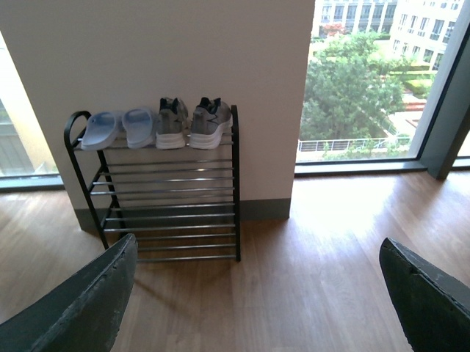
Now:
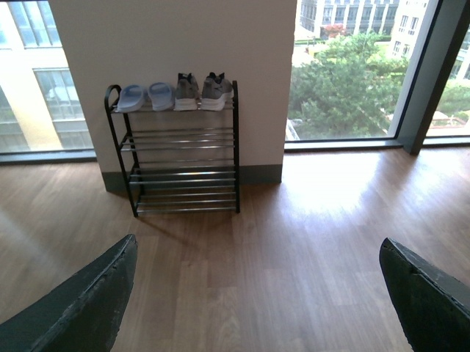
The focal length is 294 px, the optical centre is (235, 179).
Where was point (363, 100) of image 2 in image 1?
[363, 99]
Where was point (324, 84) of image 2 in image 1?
[325, 84]
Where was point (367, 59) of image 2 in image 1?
[367, 58]
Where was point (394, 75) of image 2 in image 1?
[393, 74]
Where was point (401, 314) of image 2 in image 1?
on the gripper
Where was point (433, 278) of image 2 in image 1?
on the gripper
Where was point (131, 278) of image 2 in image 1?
on the gripper
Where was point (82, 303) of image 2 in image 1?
on the gripper
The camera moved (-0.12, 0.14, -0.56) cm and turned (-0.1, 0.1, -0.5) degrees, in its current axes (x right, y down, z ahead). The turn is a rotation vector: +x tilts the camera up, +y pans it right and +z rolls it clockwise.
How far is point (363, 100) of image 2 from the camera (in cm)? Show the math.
Match in image 1: (363, 99)
Lens distortion: small
Without the rotation = (363, 99) rotated by (0.1, -0.1, 0.5) degrees = (363, 100)
Disparity in x = 363 - 363 = 0 px, too small to triangulate
Estimated depth ~ 170.8 cm
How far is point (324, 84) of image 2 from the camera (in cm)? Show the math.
Match in image 1: (325, 84)
Lens distortion: small
Without the rotation = (325, 84) rotated by (0.1, -0.1, 0.5) degrees = (325, 84)
Disparity in x = 325 - 324 = 1 px, too small to triangulate
Estimated depth ~ 164.5 cm
